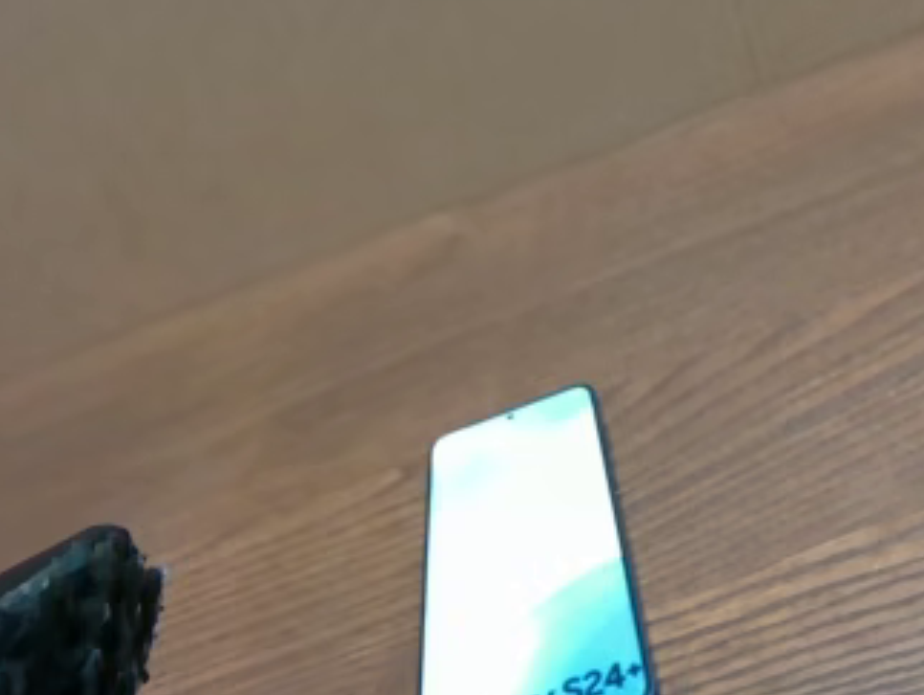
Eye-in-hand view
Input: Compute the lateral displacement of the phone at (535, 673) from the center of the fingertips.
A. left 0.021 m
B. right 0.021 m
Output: A
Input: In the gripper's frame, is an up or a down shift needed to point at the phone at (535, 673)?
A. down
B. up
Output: A
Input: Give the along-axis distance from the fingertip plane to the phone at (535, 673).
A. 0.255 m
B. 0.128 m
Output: B
